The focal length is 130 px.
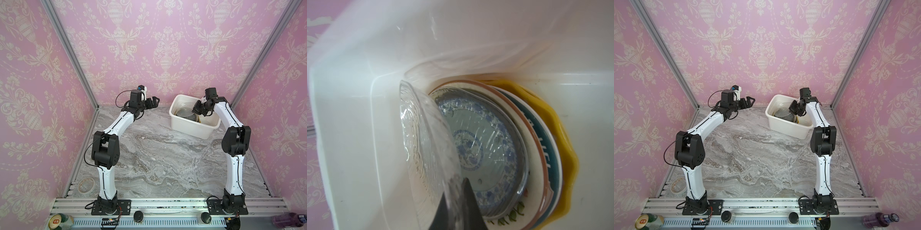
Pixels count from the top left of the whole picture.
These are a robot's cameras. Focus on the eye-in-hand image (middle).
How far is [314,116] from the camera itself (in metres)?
0.125

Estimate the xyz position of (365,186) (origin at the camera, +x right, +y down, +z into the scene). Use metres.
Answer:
(-0.125, 0.088, 0.167)

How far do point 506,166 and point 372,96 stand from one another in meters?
0.178

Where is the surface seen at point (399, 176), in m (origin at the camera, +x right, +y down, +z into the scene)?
(-0.096, 0.091, 0.202)

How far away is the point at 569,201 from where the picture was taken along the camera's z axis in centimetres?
13.9

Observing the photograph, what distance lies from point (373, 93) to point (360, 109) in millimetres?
23

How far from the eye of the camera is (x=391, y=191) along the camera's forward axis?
0.633 feet

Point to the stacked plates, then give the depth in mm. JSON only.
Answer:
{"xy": [487, 143], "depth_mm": 163}

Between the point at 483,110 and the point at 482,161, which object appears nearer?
the point at 483,110

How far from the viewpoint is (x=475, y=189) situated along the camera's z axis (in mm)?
183

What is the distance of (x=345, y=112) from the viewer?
0.139 m

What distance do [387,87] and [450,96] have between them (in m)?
0.079

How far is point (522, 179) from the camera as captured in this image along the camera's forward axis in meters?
0.134

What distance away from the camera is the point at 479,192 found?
0.179m

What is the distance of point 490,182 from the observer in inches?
6.63

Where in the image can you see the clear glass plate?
(423, 149)

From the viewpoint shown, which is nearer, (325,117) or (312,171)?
(325,117)

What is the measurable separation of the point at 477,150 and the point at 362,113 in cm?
15.0
